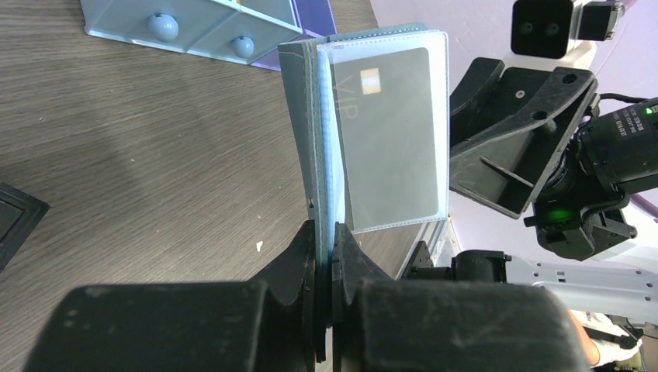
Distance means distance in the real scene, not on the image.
Operator: I want to know how far the spot at pixel (637, 266) is from the spot at pixel (76, 28). Roughly is fine. Reply in plain English.
Robot: The segment joining the spot at pixel (637, 266) and the spot at pixel (76, 28) has a length of 21 inches.
Operator: depth of the spot at pixel (573, 47)
Roughly is fine. Reply in plain English.
Robot: The distance between the lens and the spot at pixel (573, 47) is 9 inches.
Operator: Where along the depth axis is the spot at pixel (195, 167), counting from the camera? Roughly is fine. Reply in plain English.
Robot: The distance between the camera and the spot at pixel (195, 167) comes out to 11 inches.
Operator: Is the spot at pixel (380, 253) more remote from the camera than the spot at pixel (637, 266)? (Y/N)
Robot: Y
Operator: Which of the spot at pixel (76, 28) and the spot at pixel (43, 259) is at the greater distance from the camera? Reply in plain English.
Robot: In this photo, of the spot at pixel (76, 28) and the spot at pixel (43, 259), the more distant one is the spot at pixel (76, 28).
Operator: How far is the spot at pixel (188, 146) from me, looking through this camera? Roughly is fine. Reply in plain English.
Robot: Relative to the camera, the spot at pixel (188, 146) sits at a depth of 11 inches.
